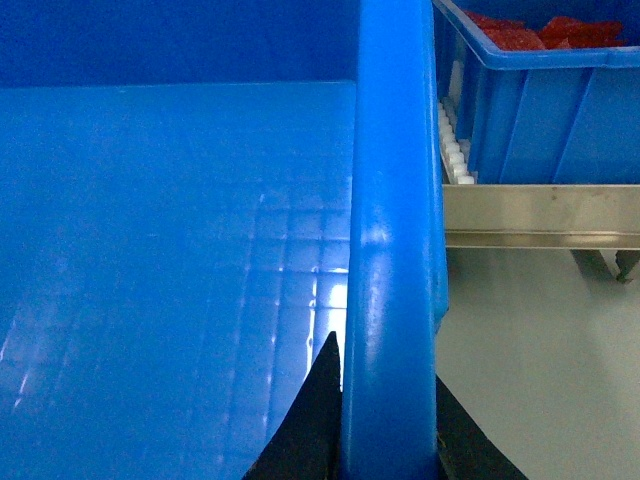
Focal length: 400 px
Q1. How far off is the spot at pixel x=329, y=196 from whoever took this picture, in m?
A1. about 0.270 m

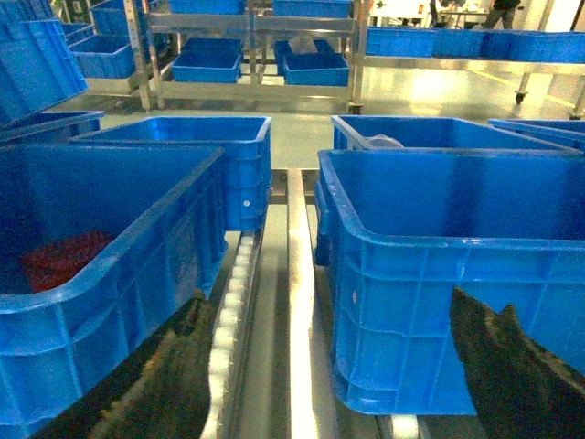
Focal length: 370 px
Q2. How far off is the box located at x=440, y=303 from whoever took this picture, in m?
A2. about 0.262 m

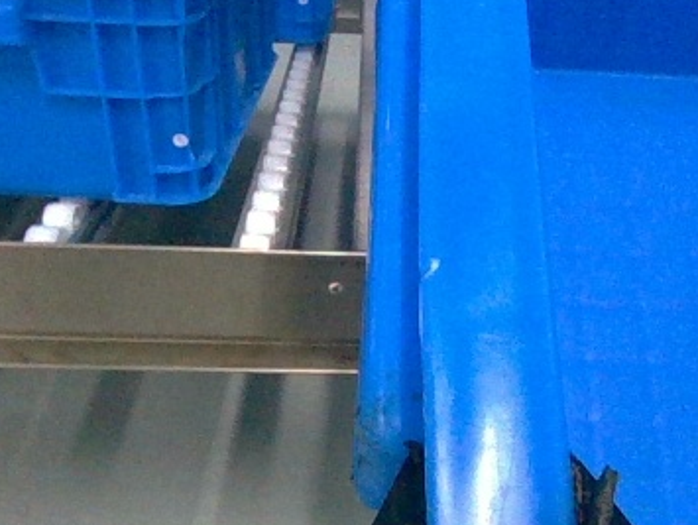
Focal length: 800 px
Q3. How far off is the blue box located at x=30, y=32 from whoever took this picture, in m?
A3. about 0.540 m

